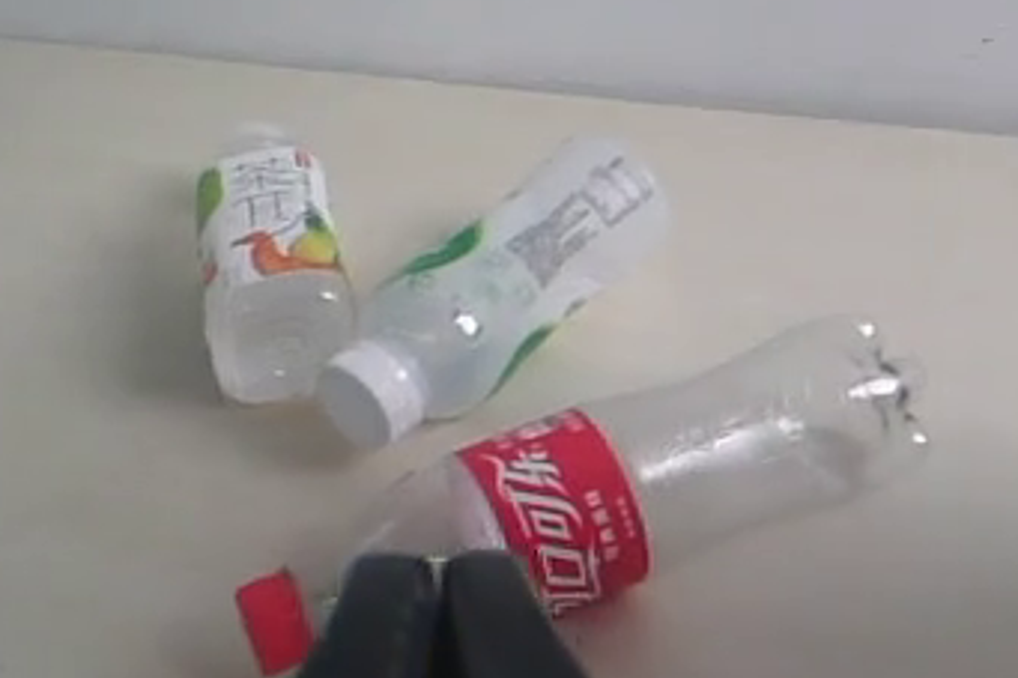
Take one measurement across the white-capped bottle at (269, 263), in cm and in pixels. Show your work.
True size ~ 5.6 cm
Endpoints: (203, 268), (337, 259)
Size in the image = sqrt((337 - 203)**2 + (268 - 259)**2) = 134 px
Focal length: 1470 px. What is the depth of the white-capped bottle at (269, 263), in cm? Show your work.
Depth = focal length * true size / size in the image = 1470 * 5.6 / 134 = 61.4 cm
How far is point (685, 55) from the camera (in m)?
0.768
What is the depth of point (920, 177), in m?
0.689
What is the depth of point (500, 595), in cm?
10.7
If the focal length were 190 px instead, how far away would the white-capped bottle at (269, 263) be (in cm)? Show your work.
Depth = focal length * true size / size in the image = 190 * 5.6 / 134 = 7.9 cm
